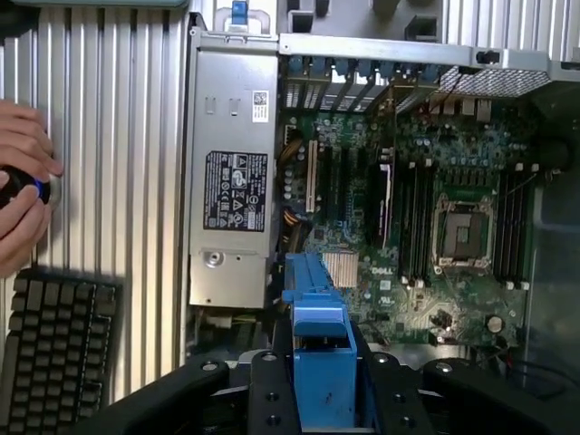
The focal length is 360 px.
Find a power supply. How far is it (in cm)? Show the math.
Location: (231, 190)
Edge pixels: (232, 41), (232, 306)
Size in the image = 306 − 41 = 265 px
Actual size ≈ 21.6 cm
Distance = focal length × actual size ÷ size in the image = 360 × 21.6 ÷ 265 = 29.3 cm
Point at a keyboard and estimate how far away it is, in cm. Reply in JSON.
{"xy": [54, 344], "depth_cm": 42.9}
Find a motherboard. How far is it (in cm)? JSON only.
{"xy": [435, 218], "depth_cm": 44.8}
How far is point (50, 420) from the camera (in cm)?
43.3
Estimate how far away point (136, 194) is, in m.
0.460
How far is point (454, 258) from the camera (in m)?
0.450
